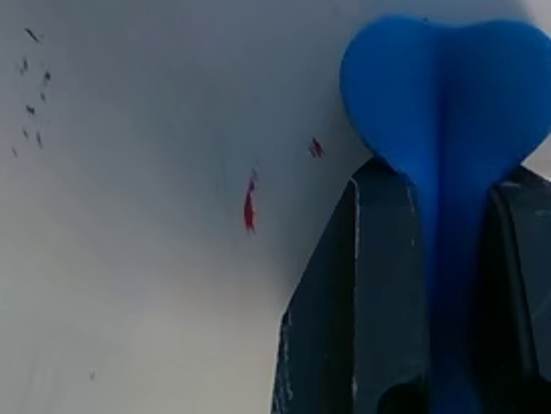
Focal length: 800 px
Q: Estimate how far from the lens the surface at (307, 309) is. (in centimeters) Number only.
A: 8.9
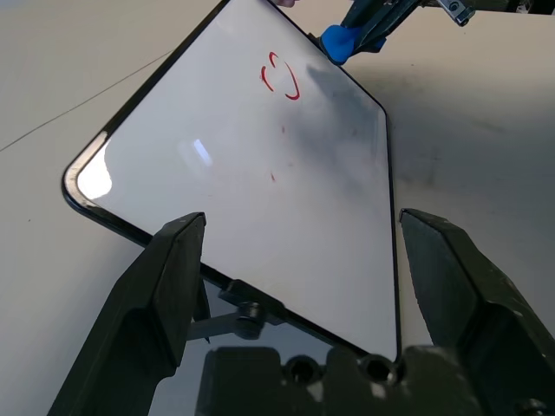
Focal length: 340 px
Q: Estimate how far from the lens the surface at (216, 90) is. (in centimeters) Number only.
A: 22.4
